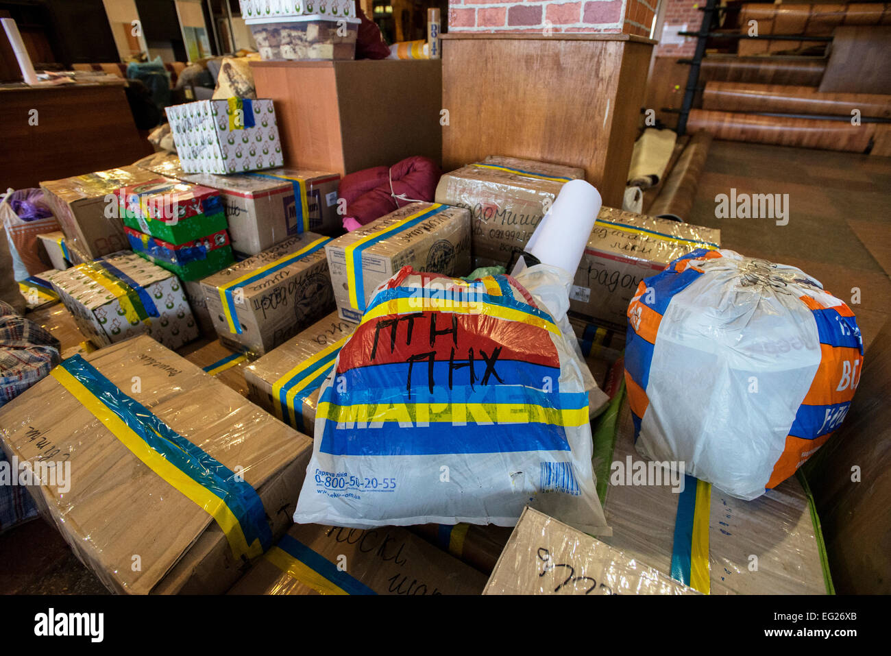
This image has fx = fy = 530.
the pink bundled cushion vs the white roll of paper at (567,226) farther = The pink bundled cushion.
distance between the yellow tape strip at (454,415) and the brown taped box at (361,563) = 336 mm.
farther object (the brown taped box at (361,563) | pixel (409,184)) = Pixel (409,184).
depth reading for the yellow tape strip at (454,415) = 904 mm.
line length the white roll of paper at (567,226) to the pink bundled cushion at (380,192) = 668 mm.
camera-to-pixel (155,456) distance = 989 mm.
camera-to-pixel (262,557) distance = 993 mm.
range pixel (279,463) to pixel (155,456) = 228 mm.
